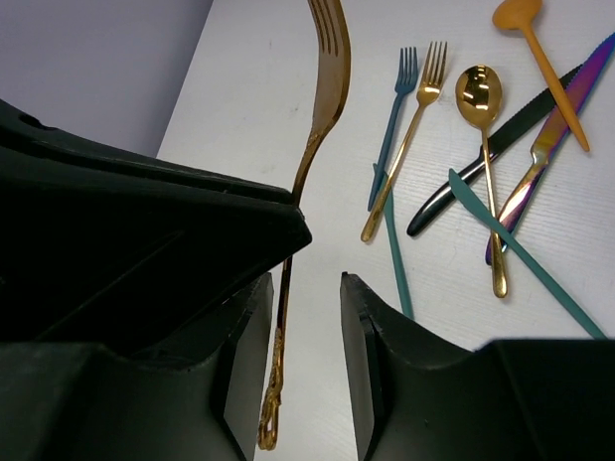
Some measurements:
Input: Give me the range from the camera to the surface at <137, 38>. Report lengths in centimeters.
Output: 63.5
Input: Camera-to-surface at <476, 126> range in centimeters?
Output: 36.0
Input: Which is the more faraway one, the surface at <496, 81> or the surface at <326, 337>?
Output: surface at <326, 337>
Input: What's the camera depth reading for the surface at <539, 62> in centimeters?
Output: 33.4
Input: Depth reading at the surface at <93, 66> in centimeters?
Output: 59.8
